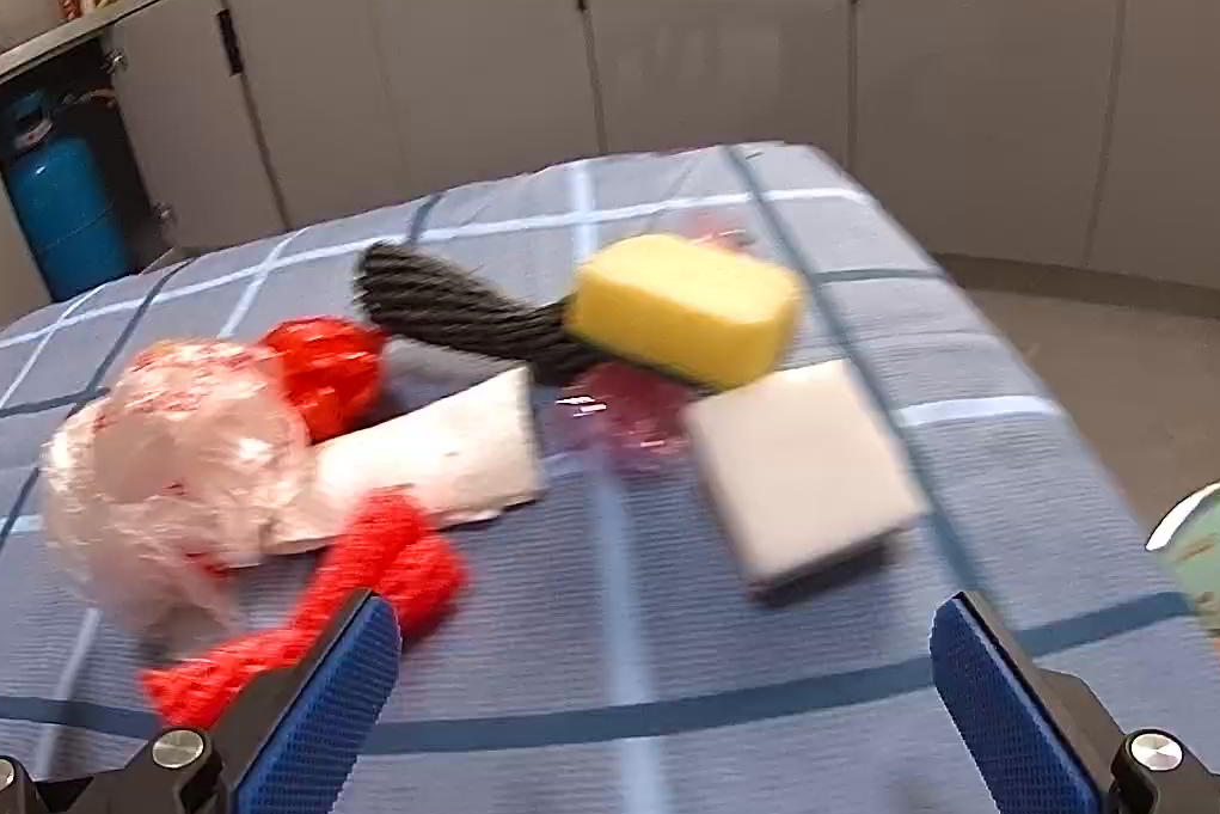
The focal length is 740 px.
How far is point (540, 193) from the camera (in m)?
0.452
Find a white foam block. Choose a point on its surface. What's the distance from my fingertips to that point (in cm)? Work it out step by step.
Where the fingertips would meet: at (668, 604), depth: about 12.9 cm
White foam block: at (804, 478), depth: about 20.6 cm
Ahead = object depth - fingertip depth = 20.6 - 12.9 = 7.7 cm
Right of the fingertips: about 3.9 cm
Down from the fingertips: about -1.5 cm
Total distance = sqrt(ahead^2 + right^2 + down^2) = sqrt(7.7^2 + 3.9^2 + (-1.5)^2) = 8.8 cm
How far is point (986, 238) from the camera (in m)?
1.145
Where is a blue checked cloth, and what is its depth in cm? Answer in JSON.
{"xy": [661, 753], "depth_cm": 17.6}
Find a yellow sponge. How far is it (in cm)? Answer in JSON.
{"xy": [685, 311], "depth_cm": 22.9}
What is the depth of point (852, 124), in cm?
109.1
